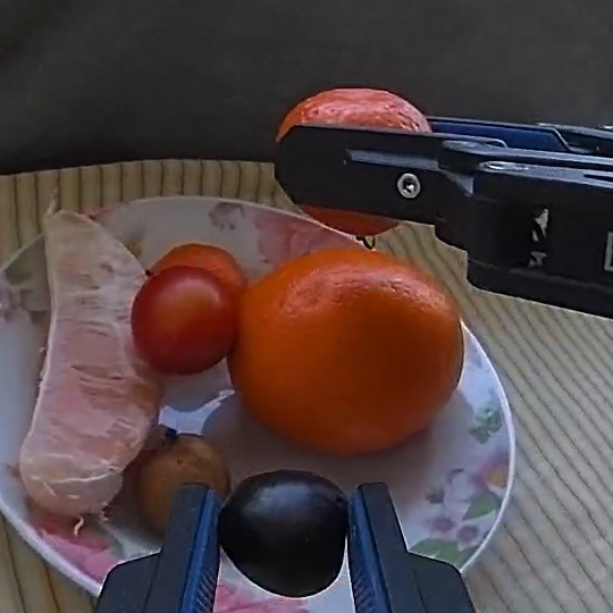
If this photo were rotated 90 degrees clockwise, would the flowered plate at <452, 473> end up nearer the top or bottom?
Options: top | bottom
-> bottom
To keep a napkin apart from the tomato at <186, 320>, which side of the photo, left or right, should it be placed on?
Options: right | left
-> right
